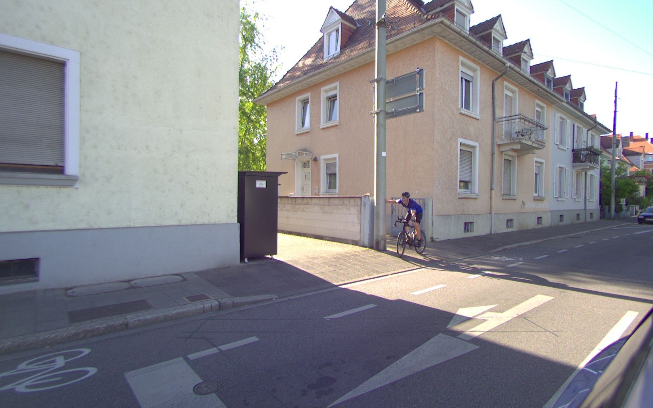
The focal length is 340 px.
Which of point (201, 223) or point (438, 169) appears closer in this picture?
point (201, 223)

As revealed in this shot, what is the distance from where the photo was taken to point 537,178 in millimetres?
18809

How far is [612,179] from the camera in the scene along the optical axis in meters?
32.7

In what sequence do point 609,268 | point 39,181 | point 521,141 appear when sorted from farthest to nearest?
point 521,141, point 609,268, point 39,181

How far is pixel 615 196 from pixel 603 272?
31533mm

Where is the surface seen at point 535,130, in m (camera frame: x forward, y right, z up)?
(15.73, 9.96, 3.11)

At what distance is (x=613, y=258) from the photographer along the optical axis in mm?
9162

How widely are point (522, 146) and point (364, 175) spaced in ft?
28.2

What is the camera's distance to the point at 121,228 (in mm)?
5792

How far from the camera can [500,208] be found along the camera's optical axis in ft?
51.1

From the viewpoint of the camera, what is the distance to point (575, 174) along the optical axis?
23.4 metres

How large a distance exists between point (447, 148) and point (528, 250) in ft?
14.1

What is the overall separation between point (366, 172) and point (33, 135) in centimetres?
1138

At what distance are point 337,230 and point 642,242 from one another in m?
12.2

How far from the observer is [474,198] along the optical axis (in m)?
14.0

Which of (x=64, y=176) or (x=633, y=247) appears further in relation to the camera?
(x=633, y=247)

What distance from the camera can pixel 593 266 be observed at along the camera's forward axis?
318 inches

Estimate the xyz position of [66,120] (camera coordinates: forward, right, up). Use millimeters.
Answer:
(5359, -4053, 1211)

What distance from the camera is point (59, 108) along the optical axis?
5.40m

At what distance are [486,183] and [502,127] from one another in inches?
111

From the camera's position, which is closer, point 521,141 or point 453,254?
point 453,254

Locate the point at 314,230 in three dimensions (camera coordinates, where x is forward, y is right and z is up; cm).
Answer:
(1190, -29, -102)

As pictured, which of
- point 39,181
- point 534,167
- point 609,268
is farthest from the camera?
point 534,167
